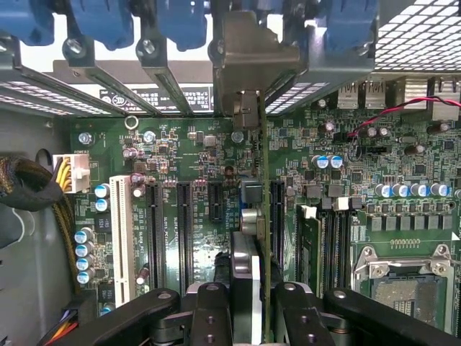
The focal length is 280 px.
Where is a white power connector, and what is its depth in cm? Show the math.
Location: (79, 161)
Edges: (71, 154), (71, 192)
Size in pixels = 192 - 154 = 38 px
Real size: about 2.2 cm
Distance = focal length * real size / size in pixels = 280 * 2.2 / 38 = 16.2 cm
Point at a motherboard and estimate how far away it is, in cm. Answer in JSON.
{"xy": [364, 205], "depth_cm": 19.9}
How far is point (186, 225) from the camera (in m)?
0.193
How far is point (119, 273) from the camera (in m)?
0.182
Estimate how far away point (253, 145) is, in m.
0.191
